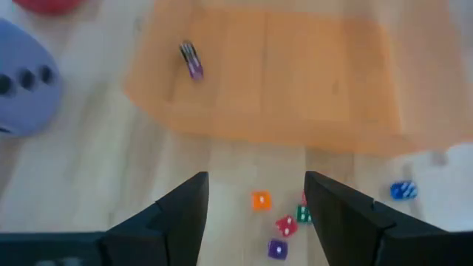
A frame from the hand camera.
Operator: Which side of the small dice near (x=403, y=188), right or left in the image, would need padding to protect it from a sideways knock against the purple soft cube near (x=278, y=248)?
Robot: left
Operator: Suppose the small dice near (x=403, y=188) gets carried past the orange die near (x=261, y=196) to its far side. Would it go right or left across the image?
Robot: left
